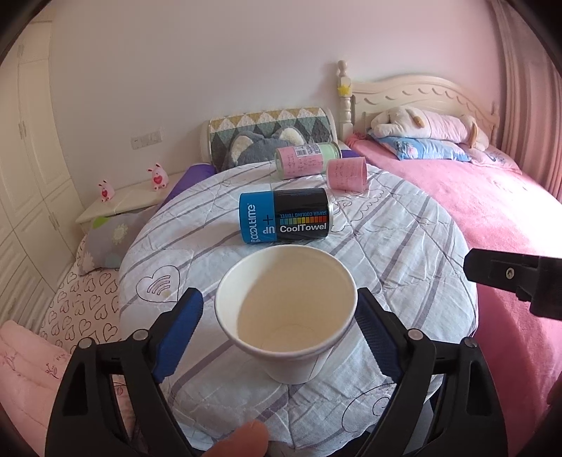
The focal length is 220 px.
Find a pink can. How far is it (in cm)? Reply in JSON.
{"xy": [307, 160], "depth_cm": 41.4}
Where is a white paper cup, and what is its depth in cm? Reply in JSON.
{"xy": [285, 313], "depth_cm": 15.6}
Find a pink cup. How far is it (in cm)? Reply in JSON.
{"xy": [347, 174], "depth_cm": 35.1}
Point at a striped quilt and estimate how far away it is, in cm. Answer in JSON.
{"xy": [404, 253], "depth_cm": 23.0}
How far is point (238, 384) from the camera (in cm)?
14.1
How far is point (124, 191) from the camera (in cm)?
128.4
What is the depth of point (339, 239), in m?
0.276
